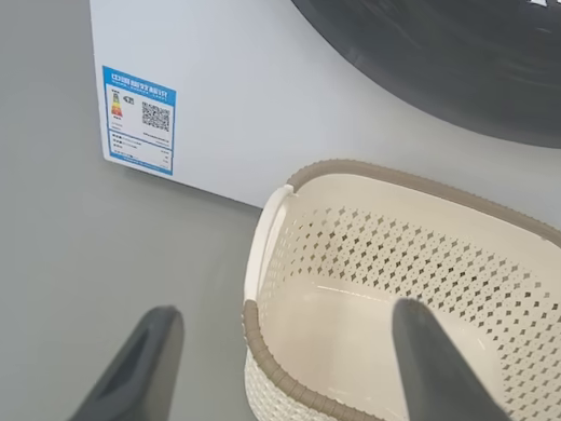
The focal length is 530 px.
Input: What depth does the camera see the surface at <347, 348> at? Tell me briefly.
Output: Roughly 484 mm.
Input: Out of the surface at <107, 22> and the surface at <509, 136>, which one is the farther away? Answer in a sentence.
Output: I think the surface at <107, 22>.
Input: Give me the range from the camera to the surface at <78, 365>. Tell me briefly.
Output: 422 mm, roughly.
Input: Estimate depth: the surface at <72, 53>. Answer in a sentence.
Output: It's roughly 649 mm from the lens.
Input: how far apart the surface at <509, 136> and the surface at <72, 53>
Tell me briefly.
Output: ~522 mm
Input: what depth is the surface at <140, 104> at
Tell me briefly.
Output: Roughly 470 mm from the viewpoint.
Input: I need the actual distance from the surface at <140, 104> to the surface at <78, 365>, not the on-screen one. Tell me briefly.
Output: Around 226 mm, point to point.
